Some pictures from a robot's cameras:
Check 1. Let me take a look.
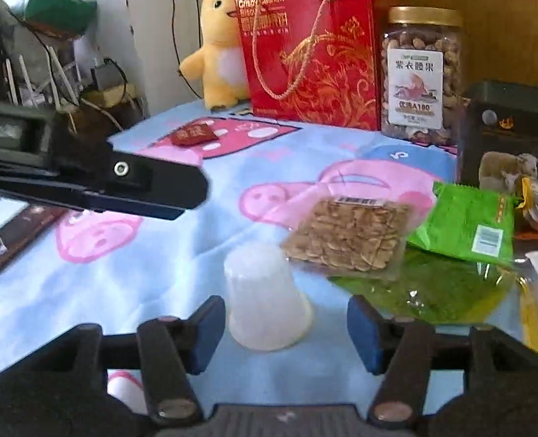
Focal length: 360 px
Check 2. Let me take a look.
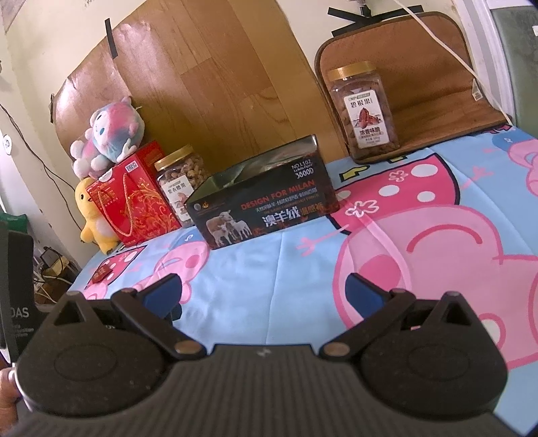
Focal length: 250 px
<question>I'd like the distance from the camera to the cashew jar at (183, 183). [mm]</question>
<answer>around 471 mm</answer>
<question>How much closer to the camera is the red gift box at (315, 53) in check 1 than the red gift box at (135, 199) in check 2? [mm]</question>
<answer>88 mm</answer>
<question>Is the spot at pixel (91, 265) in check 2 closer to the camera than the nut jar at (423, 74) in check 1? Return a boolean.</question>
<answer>false</answer>
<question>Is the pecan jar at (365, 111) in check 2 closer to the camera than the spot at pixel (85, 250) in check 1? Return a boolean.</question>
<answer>false</answer>
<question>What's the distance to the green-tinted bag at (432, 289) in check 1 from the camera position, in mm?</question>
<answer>around 172 mm</answer>
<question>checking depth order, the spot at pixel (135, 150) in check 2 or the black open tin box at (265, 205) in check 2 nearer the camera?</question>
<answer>the black open tin box at (265, 205) in check 2</answer>
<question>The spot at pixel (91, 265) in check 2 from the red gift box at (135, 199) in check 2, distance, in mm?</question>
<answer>around 295 mm</answer>
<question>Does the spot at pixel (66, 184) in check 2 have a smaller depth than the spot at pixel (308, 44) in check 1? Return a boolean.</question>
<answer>false</answer>
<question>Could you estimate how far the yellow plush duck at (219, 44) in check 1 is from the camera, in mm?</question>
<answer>around 533 mm</answer>
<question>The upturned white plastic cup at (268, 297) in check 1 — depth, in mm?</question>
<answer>around 158 mm</answer>
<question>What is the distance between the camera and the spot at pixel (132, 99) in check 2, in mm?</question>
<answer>around 532 mm</answer>
